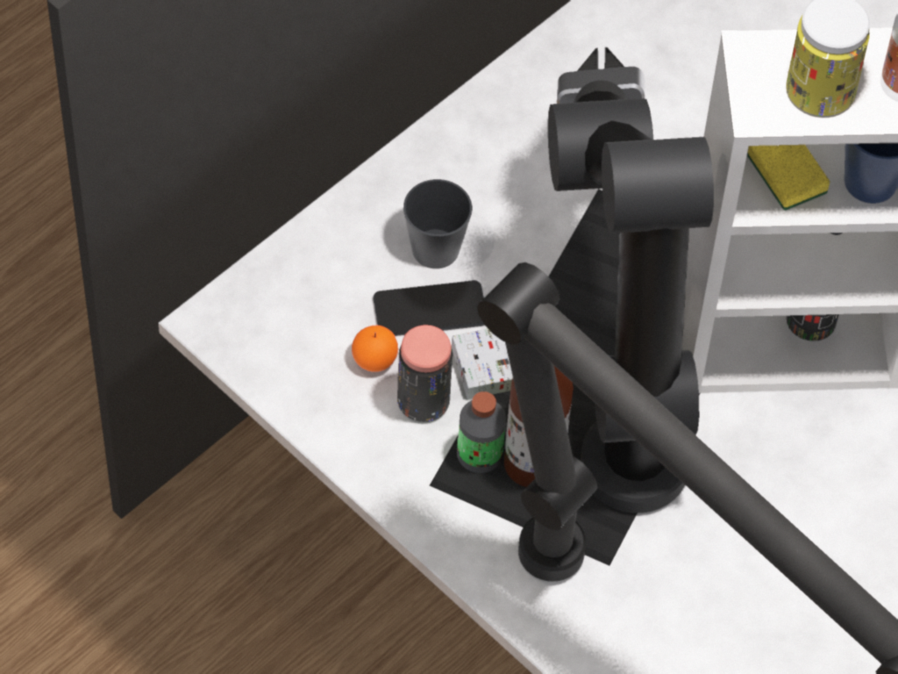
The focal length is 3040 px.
**Question:** Between the cup at (437, 221) and the sponge at (789, 173), what's the distance? I need it in feet. A rough figure will do.
**Answer:** Roughly 2 feet.

**Question:** Tell me the distance between the camera and the spot at (865, 365). I need it in feet. A rough figure will do.
**Answer:** Around 13 feet.

**Question:** Depth reading at the sponge at (789, 173)? I need it in feet. A rough figure will do.
**Answer:** It's 12 feet away.

**Question:** Guess how far the box at (481, 362) is from the lens. I need it in feet. A rough figure will do.
**Answer:** Around 13 feet.

**Question:** Please report the distance between the lens and the cup at (437, 221). I need it in feet. A rough figure will do.
**Answer:** It's roughly 13 feet from the lens.

**Question:** Distance, the bottle at (481, 433) to the spot at (866, 215)? I need it in feet. A rough figure will do.
**Answer:** That's roughly 2 feet.

**Question:** Of the two, the spot at (873, 139) and the spot at (416, 627), which one is farther back?
**Answer:** I'd go with the spot at (416, 627).

**Question:** Estimate the camera's range to the spot at (866, 215). I need it in feet. A rough figure will do.
**Answer:** Maybe 12 feet.

